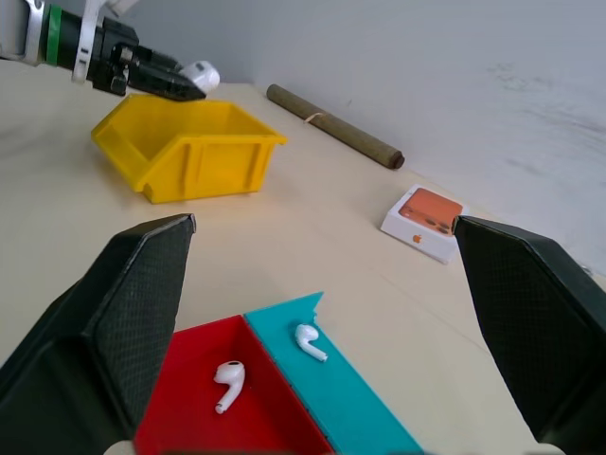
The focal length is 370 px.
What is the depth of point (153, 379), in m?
0.075
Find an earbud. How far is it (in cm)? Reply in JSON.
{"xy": [230, 373], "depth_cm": 24.8}
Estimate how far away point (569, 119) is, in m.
0.648
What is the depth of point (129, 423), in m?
0.066
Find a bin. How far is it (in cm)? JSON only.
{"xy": [175, 151], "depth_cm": 36.3}
